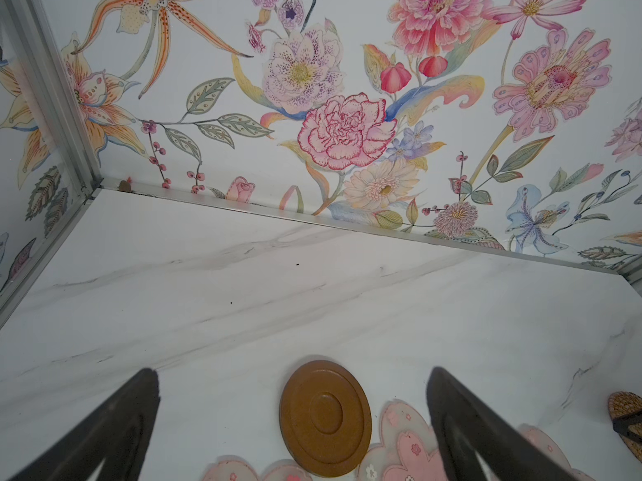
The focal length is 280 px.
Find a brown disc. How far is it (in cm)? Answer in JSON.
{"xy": [325, 411], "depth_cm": 32.7}
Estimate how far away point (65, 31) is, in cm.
37.1
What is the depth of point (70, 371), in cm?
30.8
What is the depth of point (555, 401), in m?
0.398
